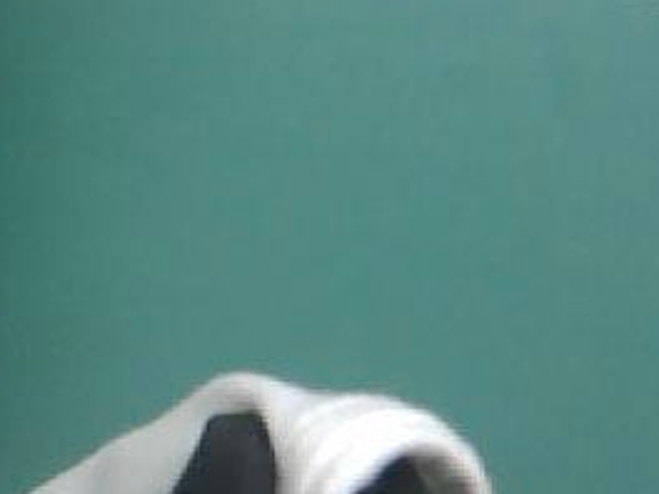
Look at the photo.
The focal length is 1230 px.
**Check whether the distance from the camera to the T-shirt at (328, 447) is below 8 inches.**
Yes.

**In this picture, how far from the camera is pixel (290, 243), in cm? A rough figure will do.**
53 centimeters.

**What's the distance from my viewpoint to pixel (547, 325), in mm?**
520 millimeters.

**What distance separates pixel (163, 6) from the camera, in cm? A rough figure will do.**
59 centimeters.

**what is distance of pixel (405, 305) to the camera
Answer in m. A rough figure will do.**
0.52 meters.

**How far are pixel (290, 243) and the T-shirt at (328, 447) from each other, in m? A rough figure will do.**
0.42 meters.

